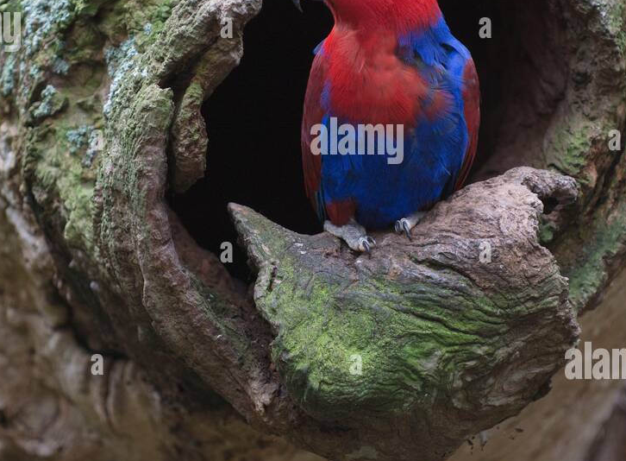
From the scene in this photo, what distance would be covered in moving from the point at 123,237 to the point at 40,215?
0.47 metres

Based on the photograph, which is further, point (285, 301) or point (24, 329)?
point (24, 329)

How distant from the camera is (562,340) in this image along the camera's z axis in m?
2.29

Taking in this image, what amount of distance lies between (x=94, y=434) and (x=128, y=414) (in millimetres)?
214

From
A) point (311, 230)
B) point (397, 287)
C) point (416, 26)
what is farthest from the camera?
point (311, 230)

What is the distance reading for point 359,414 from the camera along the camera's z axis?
2.25 meters

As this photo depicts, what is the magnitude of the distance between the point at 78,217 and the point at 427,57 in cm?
106

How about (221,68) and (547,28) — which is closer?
(221,68)

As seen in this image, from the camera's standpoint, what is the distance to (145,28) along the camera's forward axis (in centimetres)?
257

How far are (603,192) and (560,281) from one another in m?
0.54

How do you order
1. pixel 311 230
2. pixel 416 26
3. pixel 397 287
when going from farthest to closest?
pixel 311 230
pixel 416 26
pixel 397 287

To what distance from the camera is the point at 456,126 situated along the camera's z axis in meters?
2.84

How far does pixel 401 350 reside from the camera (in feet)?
7.26

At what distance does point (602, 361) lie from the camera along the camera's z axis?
3.26 metres

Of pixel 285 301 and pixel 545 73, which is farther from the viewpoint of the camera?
pixel 545 73

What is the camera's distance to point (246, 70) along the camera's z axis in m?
3.65

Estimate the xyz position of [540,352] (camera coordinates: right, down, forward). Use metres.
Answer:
(0.53, 0.28, 2.30)

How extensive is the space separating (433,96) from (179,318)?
38.1 inches

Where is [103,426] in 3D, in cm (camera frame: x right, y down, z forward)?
(-64, 60, 313)

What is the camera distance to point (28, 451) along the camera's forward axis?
10.9ft

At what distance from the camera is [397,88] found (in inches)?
110

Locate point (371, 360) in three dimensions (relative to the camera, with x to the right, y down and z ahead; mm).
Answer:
(129, 285, 2209)

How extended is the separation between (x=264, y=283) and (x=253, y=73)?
1.51 metres
